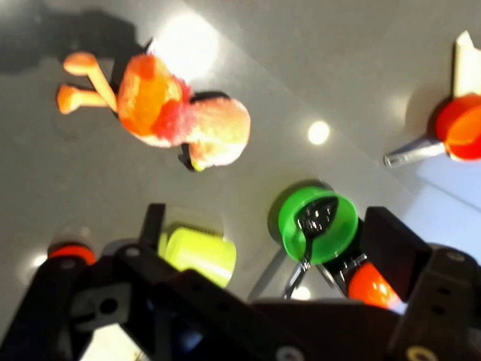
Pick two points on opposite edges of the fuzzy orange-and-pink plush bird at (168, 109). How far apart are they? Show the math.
Actual size ≈ 22.7 cm
Edge pixels: (63, 65), (246, 142)
Size in pixels = √((246 − 63)² + (142 − 65)²) = 199 px
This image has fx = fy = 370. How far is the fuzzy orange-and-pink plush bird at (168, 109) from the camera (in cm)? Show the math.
Distance from the camera = focal length × actual size ÷ size in pixels = 370 × 22.7 ÷ 199 = 42.2 cm
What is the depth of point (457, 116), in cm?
54.1
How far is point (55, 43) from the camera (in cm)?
41.2
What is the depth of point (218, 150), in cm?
43.7
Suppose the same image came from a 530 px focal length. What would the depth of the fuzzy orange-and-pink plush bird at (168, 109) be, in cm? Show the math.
Distance from the camera = focal length × actual size ÷ size in pixels = 530 × 22.7 ÷ 199 = 60.5 cm
